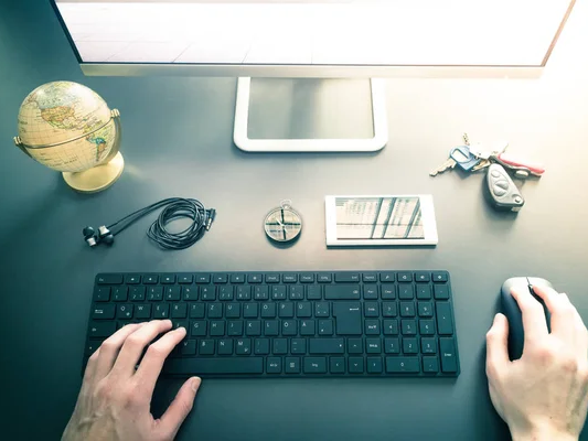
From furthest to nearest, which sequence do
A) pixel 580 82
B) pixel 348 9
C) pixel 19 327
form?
pixel 580 82
pixel 19 327
pixel 348 9

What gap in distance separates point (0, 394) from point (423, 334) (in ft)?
2.03

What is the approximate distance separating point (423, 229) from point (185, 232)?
391 mm

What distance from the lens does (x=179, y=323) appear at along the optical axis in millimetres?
659

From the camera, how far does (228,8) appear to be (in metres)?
0.58

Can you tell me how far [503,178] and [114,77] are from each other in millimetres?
739

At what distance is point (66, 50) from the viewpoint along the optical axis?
0.88 meters

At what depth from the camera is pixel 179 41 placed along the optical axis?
2.06ft

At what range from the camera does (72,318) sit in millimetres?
688

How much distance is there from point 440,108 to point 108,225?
630 millimetres

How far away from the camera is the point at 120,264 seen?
722 millimetres

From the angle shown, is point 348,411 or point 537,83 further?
point 537,83

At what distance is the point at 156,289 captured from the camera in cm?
68

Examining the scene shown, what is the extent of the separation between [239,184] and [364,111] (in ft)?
0.89

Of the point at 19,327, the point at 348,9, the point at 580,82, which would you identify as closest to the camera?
the point at 348,9

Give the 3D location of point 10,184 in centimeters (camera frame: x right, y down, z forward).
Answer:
(-50, -6, 78)

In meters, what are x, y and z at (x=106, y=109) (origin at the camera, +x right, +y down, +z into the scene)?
(-0.30, -0.18, 0.70)

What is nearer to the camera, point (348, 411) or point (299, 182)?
point (348, 411)

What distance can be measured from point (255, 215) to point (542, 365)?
18.6 inches

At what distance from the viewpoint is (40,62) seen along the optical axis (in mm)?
864

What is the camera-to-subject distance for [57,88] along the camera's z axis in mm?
653

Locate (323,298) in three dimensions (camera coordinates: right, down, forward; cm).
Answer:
(5, 12, 67)

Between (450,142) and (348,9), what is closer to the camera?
(348,9)
